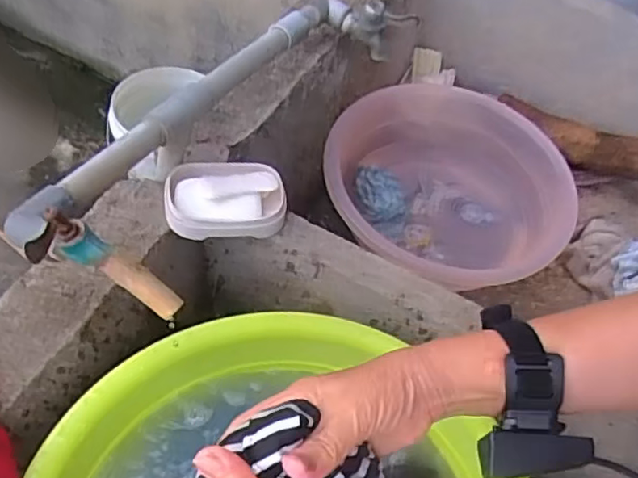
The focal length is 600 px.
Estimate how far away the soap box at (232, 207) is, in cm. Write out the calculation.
Endpoints: (163, 201), (287, 201)
Real span: about 13.3 cm
Span in the image = 287 - 163 = 124 px
Depth = focal length * real span / span in the image = 600 * 13.3 / 124 = 64.4 cm
